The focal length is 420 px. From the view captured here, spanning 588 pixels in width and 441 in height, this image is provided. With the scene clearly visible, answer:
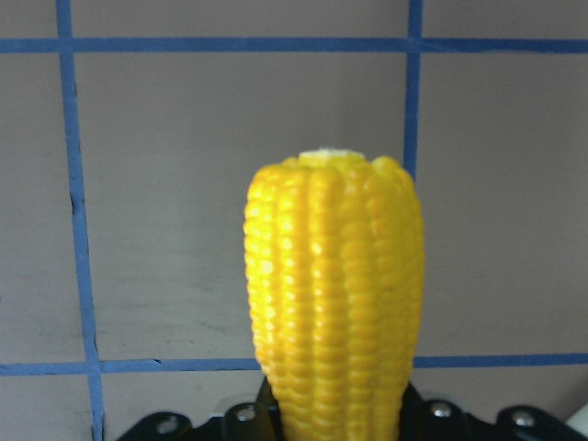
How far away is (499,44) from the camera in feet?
0.97

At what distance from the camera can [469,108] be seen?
30.3 centimetres

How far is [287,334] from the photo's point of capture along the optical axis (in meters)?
0.11

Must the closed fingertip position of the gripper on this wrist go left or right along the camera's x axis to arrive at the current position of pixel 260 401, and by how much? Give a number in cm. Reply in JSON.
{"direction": "left", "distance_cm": 2.2}

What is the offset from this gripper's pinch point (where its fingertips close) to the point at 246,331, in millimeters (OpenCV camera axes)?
(-52, 28, 169)

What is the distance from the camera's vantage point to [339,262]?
102mm

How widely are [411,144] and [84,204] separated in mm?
242

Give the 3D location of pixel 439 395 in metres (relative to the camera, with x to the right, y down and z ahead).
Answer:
(0.114, 0.142, 0.342)

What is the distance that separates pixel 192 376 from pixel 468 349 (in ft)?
0.72

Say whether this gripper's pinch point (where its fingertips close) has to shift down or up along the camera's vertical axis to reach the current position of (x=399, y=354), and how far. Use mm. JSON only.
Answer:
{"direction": "up", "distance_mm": 23}

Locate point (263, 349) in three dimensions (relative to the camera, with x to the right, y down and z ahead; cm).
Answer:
(-0.9, 3.5, 11.5)

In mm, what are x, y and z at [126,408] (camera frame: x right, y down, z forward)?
(-137, 151, 339)

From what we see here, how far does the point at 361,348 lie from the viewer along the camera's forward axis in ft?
0.34

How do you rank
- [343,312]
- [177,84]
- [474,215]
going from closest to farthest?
[343,312], [177,84], [474,215]

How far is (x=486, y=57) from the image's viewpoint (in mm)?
297

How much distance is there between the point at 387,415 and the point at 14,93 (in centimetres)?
32.0

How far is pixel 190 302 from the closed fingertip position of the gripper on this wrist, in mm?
189

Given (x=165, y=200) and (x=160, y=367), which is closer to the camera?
(x=165, y=200)

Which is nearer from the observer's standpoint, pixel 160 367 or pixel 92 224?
pixel 92 224

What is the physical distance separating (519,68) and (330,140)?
14.2cm

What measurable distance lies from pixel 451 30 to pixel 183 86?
0.625 feet

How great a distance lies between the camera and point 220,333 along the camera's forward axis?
12.97 inches

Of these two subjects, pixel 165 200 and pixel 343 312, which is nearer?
pixel 343 312

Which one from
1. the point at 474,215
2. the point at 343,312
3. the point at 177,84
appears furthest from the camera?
the point at 474,215

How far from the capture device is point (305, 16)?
0.29 meters

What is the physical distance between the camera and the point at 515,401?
34.5 centimetres

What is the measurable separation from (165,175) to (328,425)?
239mm
